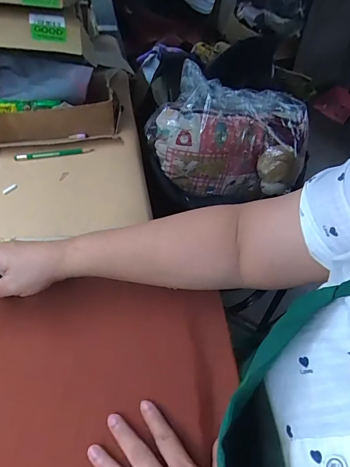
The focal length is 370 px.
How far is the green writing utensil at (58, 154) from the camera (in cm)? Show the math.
Edges: (13, 158), (93, 149)
True span ≈ 12.6 cm
Span in pixels = √((93 − 13)² + (158 − 149)²) = 81 px
Depth = focal length × true span ÷ span in pixels = 370 × 12.6 ÷ 81 = 57.6 cm
